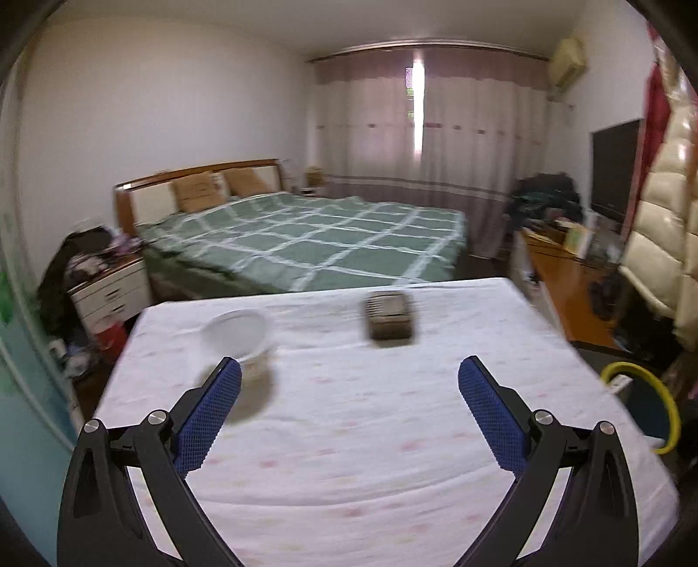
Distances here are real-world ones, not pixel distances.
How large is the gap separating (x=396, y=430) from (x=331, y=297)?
22.3 cm

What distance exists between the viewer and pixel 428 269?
955mm

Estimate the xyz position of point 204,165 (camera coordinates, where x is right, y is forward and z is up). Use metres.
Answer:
(-1.344, 2.092, 1.162)

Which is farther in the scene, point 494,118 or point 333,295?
point 494,118

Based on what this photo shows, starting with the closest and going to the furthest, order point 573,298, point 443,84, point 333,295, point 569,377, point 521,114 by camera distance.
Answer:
point 569,377
point 333,295
point 573,298
point 521,114
point 443,84

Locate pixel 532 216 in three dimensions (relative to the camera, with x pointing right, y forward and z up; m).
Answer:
(1.557, 1.794, 0.597)

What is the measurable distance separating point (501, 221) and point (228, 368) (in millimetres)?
3132

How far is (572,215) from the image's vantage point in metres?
1.526

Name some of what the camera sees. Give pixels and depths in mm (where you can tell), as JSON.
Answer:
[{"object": "green checked bed", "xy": [314, 236], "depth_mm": 1429}, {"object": "nightstand", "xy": [111, 290]}, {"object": "yellow-rimmed dark bin", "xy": [624, 367]}, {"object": "small brown box", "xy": [389, 316], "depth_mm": 338}, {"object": "white cup", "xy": [236, 336], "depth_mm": 288}, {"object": "white dotted cloth", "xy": [371, 436], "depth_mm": 213}]

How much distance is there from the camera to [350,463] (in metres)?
0.188

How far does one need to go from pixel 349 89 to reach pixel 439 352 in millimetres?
3546

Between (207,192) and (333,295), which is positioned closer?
(333,295)

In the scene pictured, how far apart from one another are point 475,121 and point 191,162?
2934 mm

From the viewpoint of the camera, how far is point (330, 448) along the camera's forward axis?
0.202 metres

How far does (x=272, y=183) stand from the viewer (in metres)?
2.840

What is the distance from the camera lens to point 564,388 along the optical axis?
0.757 feet

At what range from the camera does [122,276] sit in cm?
130.9

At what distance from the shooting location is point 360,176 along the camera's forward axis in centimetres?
313.9
